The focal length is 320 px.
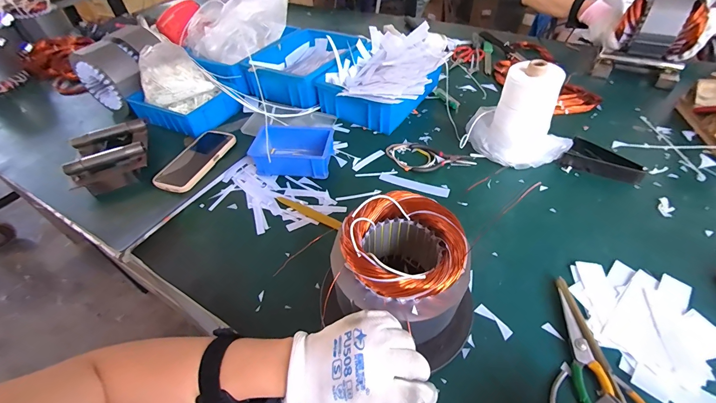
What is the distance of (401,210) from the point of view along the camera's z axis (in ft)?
1.220

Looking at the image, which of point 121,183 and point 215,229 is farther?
point 121,183

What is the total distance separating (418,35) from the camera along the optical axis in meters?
0.798

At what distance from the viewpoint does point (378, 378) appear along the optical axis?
10.25 inches

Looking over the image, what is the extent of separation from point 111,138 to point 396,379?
0.744 meters

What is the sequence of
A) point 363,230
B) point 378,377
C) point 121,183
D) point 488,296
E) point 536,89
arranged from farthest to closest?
point 121,183 → point 536,89 → point 488,296 → point 363,230 → point 378,377

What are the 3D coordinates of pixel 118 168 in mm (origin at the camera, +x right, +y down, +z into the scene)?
(-450, -63, 606)

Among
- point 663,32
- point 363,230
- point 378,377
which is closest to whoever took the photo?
point 378,377

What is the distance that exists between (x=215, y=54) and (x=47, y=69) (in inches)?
26.27

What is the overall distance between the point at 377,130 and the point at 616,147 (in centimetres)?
48.1

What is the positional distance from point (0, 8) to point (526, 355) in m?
1.649

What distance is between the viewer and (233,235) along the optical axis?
528 millimetres

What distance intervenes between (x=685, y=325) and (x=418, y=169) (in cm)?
42.0

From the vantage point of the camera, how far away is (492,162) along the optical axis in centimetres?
62.2

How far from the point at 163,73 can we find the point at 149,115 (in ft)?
0.330

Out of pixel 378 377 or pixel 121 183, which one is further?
pixel 121 183

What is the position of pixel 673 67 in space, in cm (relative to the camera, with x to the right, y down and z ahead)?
(78.3, -33.3, 79.8)

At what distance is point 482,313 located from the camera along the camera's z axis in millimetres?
420

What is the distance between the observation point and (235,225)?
0.541 meters

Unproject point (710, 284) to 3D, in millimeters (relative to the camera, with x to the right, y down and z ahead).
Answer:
(474, 112, 433)

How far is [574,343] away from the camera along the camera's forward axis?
0.382 m

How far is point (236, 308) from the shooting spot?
1.430 feet
